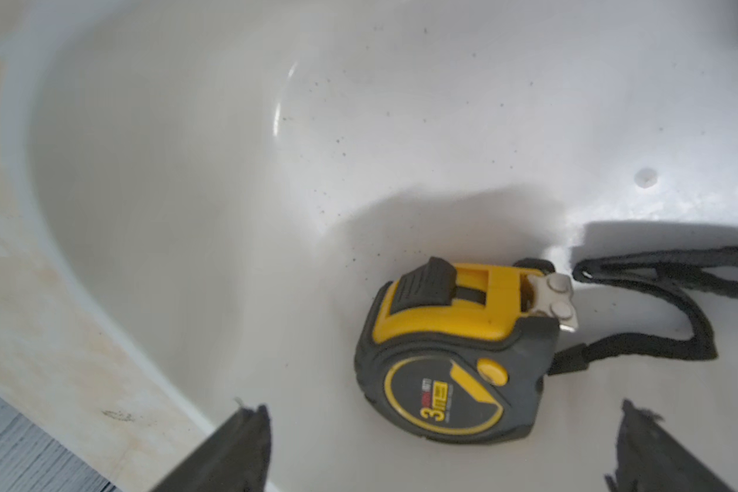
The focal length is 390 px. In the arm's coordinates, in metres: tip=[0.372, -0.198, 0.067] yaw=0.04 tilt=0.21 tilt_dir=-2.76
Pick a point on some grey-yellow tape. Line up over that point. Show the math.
Grey-yellow tape: at (450, 361)
Going straight down, the gripper lands at: (438, 357)
Error right in the image ≈ 0.003 m
Error up in the image ≈ -0.001 m
Image right, in the arm's axes = (cos(yaw), sin(yaw)) = (cos(0.04), sin(0.04)) = (0.999, 0.040)
Image up, in the arm's axes = (-sin(yaw), cos(yaw)) = (-0.040, 0.999)
Move = error right · image right + error up · image up = 0.003 · (0.999, 0.040) + (-0.001) · (-0.040, 0.999) = (0.003, -0.001) m
New position = tip + move = (0.372, -0.198) + (0.003, -0.001) = (0.375, -0.199) m
Length of the move = √(0.003² + (-0.001)²) = 0.003 m
Lined up already (within 0.02 m)? 0.003 < 0.02, so yes
